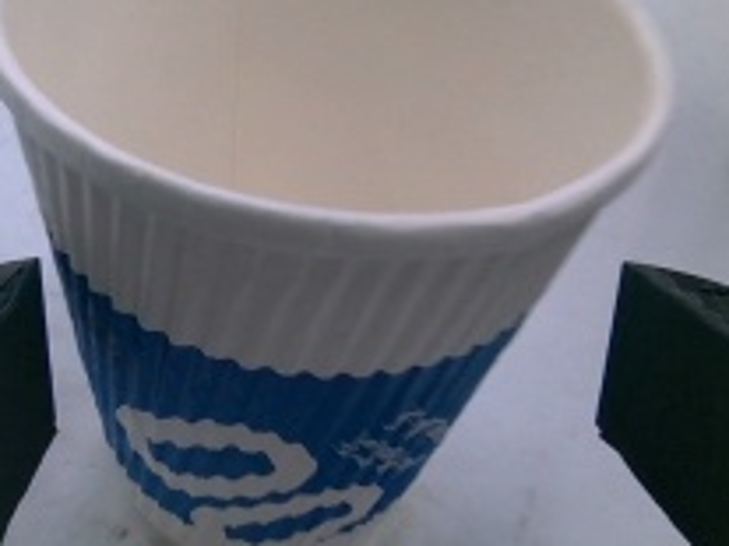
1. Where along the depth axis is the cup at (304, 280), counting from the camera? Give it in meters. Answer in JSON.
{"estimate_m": 0.060}
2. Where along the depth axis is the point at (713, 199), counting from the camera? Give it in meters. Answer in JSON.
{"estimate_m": 0.240}
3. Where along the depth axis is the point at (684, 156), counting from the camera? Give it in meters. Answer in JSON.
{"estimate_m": 0.255}
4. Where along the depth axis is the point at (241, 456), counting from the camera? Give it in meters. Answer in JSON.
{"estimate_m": 0.093}
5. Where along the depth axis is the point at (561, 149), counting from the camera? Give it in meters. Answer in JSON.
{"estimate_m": 0.093}
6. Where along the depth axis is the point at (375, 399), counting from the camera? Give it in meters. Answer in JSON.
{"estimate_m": 0.084}
